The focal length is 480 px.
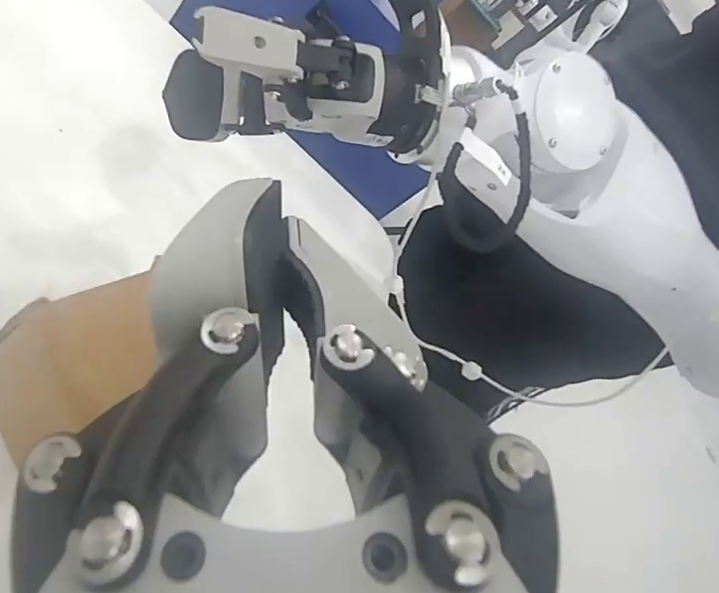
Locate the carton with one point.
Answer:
[71,349]

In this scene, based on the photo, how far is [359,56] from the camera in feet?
0.76

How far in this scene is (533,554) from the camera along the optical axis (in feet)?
0.23

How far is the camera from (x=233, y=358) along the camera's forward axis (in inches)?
3.27

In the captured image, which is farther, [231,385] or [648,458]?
[648,458]

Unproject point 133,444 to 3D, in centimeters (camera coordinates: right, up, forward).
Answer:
(-3.3, -2.2, 6.8)

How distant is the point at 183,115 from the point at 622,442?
3421 millimetres

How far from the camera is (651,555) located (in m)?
2.70

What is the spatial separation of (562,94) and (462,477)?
11.12 inches

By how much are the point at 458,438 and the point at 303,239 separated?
0.06m

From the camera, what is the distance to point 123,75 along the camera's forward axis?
381mm

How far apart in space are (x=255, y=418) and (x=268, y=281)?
35 millimetres

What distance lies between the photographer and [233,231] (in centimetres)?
10.5

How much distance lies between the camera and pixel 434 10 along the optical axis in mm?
260

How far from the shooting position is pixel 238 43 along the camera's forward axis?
181 millimetres

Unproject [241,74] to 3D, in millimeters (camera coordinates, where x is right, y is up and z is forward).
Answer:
(-73, 139, 276)

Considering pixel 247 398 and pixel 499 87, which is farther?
pixel 499 87

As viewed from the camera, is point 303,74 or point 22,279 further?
point 22,279
